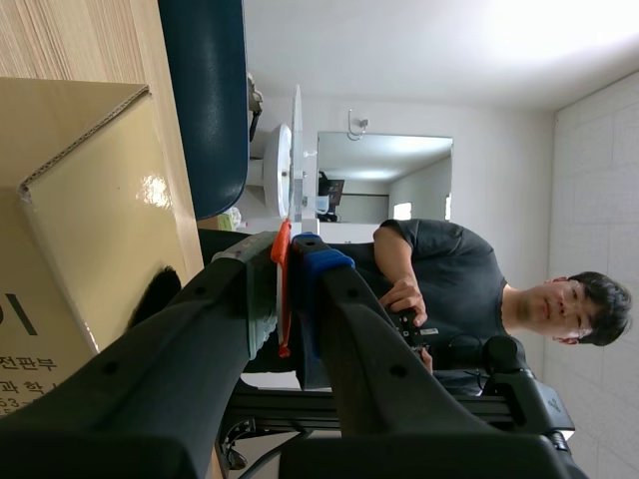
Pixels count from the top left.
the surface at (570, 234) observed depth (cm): 249.4
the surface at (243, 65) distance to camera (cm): 56.9
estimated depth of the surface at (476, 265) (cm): 109.7
